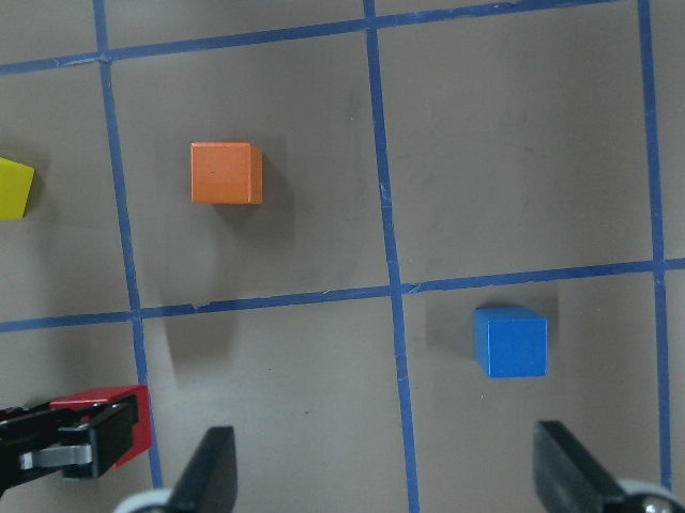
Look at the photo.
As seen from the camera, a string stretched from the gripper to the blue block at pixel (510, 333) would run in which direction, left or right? right
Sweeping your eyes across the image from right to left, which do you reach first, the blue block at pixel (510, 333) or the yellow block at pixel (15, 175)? the blue block
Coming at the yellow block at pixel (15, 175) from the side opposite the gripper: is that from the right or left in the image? left
